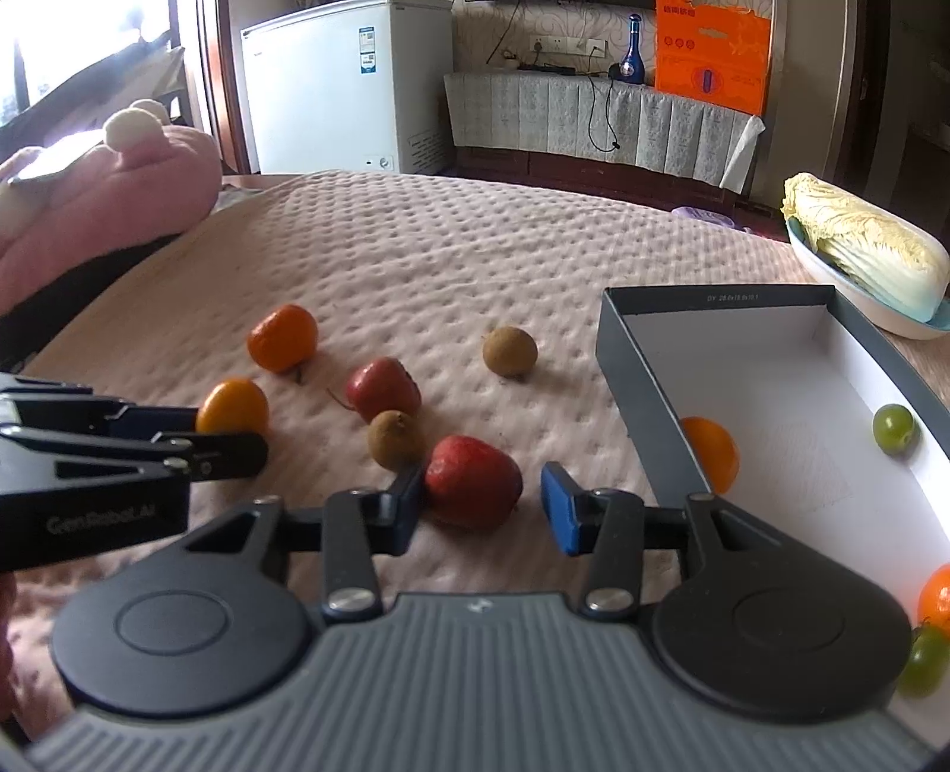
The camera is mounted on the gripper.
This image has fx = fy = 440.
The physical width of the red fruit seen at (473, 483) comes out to 0.032m.
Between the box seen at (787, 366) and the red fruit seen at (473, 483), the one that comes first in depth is the red fruit.
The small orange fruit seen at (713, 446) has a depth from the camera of 0.146m.
